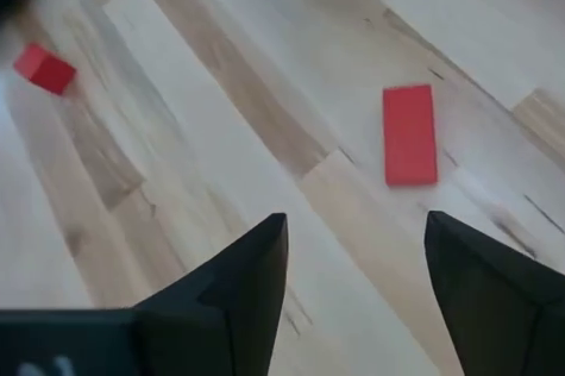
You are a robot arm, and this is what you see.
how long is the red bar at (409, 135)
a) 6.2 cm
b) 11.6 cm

a) 6.2 cm

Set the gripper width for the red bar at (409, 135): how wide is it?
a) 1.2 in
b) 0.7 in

a) 1.2 in

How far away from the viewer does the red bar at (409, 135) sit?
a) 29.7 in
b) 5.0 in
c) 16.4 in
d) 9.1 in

d) 9.1 in

